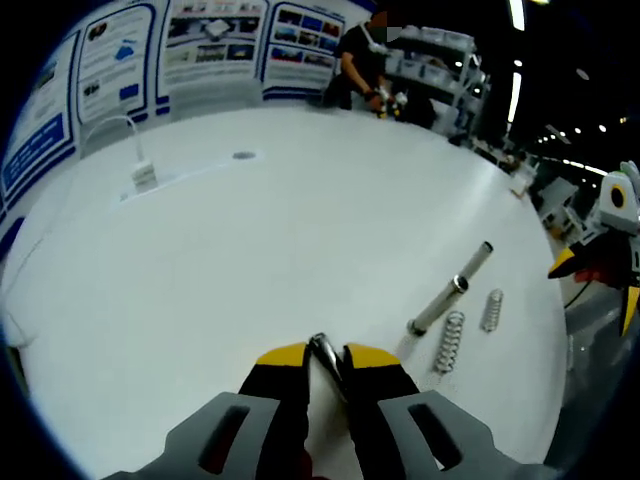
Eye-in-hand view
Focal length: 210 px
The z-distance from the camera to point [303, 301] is 14.5 centimetres.
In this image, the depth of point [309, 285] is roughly 15.6 centimetres.
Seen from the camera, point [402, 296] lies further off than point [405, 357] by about 3.9 centimetres.
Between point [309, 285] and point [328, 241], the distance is 5.4 centimetres.
